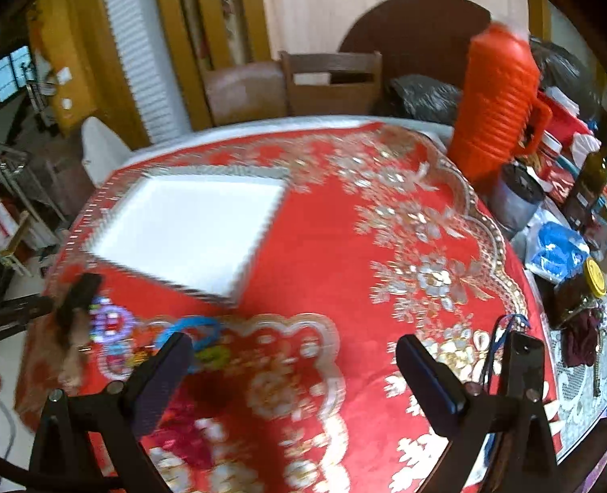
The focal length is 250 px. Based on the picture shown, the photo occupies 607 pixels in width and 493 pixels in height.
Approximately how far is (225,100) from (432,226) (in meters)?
0.995

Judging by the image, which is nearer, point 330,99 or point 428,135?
point 428,135

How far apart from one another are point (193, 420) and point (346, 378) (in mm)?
162

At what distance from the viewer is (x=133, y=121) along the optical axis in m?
0.935

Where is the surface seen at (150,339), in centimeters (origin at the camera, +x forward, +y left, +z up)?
(24.3, 18.8, -11.1)

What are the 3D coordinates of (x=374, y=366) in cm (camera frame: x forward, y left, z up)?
(21.7, -7.2, -11.8)

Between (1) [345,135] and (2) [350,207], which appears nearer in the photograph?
(2) [350,207]

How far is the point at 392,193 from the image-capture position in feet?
1.249

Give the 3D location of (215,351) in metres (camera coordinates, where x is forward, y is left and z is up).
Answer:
(0.226, 0.091, -0.107)

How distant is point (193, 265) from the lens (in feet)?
1.011

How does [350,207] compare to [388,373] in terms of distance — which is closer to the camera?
[388,373]

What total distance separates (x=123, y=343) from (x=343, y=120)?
662 mm

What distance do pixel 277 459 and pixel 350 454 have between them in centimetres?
6.8

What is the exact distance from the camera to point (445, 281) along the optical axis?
0.272 m

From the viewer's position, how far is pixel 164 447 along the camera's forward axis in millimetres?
159

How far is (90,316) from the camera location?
25.3 cm

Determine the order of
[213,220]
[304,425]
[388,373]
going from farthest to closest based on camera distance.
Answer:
[213,220]
[388,373]
[304,425]

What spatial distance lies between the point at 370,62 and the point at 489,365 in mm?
1018

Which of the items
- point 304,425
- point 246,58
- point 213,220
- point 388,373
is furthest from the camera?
point 246,58

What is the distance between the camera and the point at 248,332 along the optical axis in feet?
0.816

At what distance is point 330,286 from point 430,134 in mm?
520

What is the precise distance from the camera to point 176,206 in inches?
15.41

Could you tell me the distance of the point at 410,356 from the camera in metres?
0.090
